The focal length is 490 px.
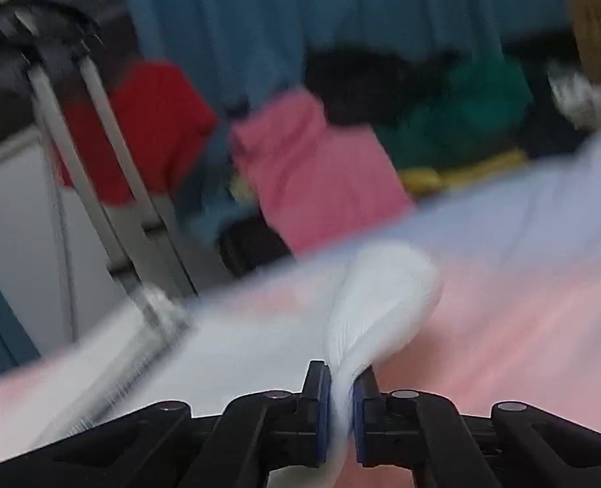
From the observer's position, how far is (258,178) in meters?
1.111

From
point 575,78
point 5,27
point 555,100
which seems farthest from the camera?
point 575,78

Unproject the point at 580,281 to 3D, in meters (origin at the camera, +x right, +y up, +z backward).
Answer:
(0.156, -0.021, -0.242)

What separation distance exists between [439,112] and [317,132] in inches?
11.71

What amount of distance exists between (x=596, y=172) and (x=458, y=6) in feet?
3.829

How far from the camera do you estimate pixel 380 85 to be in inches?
41.54

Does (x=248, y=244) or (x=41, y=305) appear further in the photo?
(x=41, y=305)

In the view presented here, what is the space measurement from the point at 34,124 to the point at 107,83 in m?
0.564

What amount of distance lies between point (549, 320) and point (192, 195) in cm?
108.7

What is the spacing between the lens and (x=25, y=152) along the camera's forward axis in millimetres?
1379

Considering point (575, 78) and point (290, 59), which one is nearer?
point (575, 78)

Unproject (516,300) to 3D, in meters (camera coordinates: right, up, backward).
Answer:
(0.118, -0.031, -0.249)

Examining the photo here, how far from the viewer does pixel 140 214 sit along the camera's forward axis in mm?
1108

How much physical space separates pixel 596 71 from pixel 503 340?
1.181 meters

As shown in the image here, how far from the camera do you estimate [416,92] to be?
39.82 inches

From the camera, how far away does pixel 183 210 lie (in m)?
1.222

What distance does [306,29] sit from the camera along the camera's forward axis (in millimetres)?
1298

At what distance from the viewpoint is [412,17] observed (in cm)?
129.0

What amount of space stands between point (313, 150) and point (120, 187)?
467 millimetres

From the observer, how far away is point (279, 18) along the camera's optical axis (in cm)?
127.1

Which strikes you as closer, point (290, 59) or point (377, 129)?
point (377, 129)

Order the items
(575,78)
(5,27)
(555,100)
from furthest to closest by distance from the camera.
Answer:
(575,78), (555,100), (5,27)

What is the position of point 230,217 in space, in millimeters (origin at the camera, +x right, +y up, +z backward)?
(-166, 63, -1155)
